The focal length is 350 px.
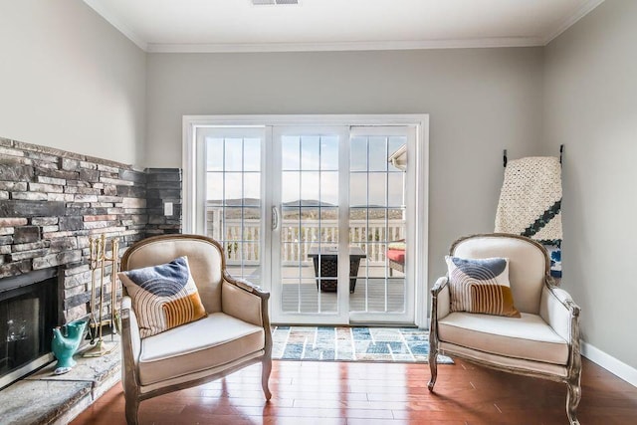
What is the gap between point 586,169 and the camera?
2.61 meters

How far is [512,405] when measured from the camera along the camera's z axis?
2.01 metres

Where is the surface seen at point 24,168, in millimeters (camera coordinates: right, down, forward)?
(-1632, -243, 1939)

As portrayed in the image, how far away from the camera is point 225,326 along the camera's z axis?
2012mm

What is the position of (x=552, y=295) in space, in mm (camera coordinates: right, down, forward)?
(1431, 504, 2133)

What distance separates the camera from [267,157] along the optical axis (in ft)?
10.5

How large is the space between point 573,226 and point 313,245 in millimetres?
2117

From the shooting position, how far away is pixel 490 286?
224cm

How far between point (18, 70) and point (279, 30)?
1814 millimetres

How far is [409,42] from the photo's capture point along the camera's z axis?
3.09 m

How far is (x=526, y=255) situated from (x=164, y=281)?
7.66ft

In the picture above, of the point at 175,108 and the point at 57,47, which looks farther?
the point at 175,108

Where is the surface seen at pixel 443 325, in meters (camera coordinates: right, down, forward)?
(0.75, 0.68, 2.11)

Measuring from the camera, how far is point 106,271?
2613 millimetres

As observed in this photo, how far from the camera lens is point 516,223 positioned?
292 cm

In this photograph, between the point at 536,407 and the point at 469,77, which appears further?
the point at 469,77

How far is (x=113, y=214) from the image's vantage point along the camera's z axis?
2725mm

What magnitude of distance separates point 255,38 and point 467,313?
9.07ft

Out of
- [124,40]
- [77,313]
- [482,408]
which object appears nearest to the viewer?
[482,408]

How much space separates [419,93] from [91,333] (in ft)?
10.5

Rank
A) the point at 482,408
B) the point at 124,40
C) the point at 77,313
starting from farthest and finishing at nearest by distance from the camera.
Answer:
the point at 124,40
the point at 77,313
the point at 482,408

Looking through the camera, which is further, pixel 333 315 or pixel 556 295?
pixel 333 315

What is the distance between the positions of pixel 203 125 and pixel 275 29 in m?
1.05
